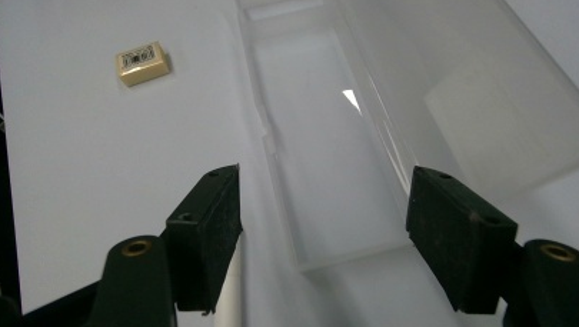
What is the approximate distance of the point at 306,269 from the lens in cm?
16.0

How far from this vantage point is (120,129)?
211mm

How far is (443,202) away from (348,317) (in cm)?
9.5

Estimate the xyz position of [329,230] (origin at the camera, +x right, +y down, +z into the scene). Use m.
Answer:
(0.022, 0.036, 0.167)

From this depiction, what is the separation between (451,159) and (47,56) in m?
0.307

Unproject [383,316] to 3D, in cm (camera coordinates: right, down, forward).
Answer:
(4.5, 7.3, 14.7)

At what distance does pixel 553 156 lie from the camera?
0.102 m

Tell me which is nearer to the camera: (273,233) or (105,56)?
(273,233)

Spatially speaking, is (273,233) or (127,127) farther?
(127,127)

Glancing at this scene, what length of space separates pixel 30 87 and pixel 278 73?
0.618 ft

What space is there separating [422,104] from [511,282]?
149 mm

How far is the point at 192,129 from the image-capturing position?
206mm

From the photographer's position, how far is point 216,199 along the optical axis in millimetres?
80

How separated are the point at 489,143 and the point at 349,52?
128 mm

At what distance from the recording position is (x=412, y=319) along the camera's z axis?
14.6cm

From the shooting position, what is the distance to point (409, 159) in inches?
7.13

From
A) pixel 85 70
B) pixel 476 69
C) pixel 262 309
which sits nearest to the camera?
pixel 476 69

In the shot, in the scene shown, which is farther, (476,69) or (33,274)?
(33,274)

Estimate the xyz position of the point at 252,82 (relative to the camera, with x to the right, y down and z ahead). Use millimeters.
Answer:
(-26, -57, 217)

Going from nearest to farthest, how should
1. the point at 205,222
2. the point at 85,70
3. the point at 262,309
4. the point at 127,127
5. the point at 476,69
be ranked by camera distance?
1. the point at 205,222
2. the point at 476,69
3. the point at 262,309
4. the point at 127,127
5. the point at 85,70

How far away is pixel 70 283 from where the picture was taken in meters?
0.169

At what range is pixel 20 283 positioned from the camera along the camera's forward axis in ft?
0.562
